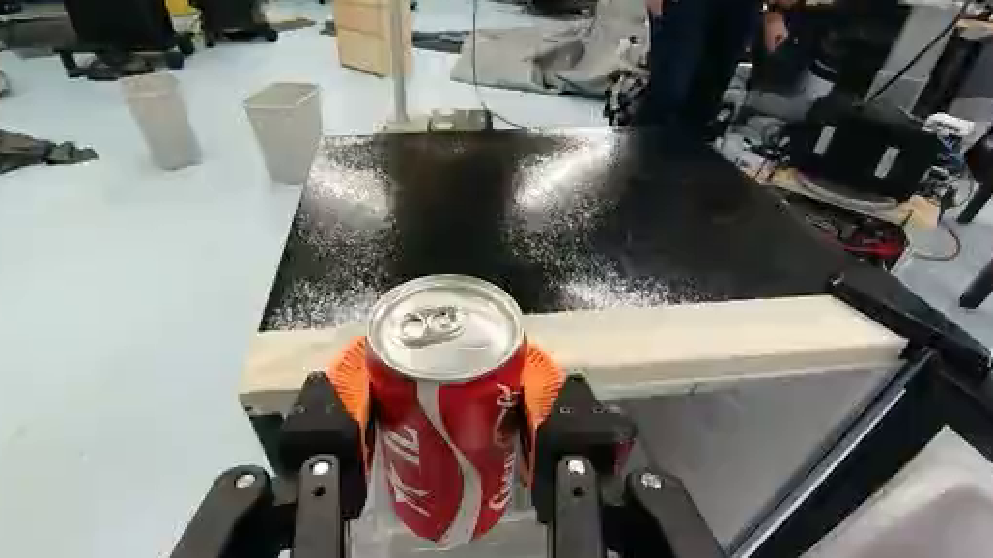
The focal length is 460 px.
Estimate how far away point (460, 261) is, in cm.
37.8
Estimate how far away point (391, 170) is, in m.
0.511
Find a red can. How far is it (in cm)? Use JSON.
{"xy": [445, 334], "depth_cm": 17.1}
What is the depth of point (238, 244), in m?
1.804
